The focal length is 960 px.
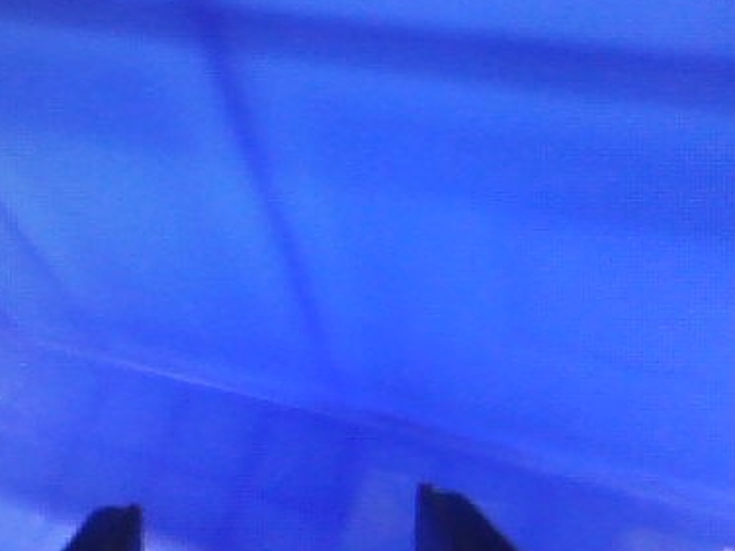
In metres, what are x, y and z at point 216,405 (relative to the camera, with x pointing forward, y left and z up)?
(0.236, 0.038, -0.032)

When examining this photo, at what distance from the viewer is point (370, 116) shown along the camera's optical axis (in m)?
0.136

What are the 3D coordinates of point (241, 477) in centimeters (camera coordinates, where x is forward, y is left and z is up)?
(22.5, 3.0, -4.8)

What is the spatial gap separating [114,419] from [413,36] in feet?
0.489

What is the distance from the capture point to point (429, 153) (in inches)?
5.46

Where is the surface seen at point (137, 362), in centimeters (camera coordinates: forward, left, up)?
(24.3, 5.9, -2.2)

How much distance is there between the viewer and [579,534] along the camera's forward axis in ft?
0.699

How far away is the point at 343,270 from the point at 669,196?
0.203 ft

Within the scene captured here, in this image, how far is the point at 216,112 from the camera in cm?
14.6

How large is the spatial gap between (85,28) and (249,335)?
3.55 inches

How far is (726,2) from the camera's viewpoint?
0.105 meters

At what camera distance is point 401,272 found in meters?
0.169

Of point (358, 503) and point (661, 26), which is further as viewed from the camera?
point (358, 503)

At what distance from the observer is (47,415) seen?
23.8 cm

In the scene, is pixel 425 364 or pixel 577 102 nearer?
pixel 577 102

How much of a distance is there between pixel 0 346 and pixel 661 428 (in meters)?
0.164

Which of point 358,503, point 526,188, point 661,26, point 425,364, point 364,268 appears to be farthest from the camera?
point 358,503

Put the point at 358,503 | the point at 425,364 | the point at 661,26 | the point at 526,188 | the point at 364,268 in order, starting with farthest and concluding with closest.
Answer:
the point at 358,503 > the point at 425,364 > the point at 364,268 > the point at 526,188 > the point at 661,26

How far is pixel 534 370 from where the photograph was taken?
18.4cm

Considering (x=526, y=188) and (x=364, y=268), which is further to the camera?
(x=364, y=268)

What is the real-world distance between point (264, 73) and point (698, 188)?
0.194 ft

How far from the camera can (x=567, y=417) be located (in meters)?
0.197

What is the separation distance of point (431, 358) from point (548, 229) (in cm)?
5.5
